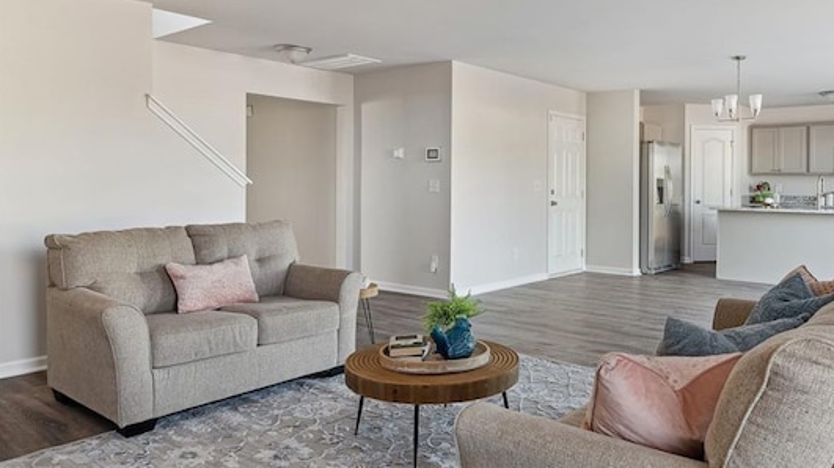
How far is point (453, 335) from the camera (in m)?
2.645
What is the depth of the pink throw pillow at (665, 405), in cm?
133.1
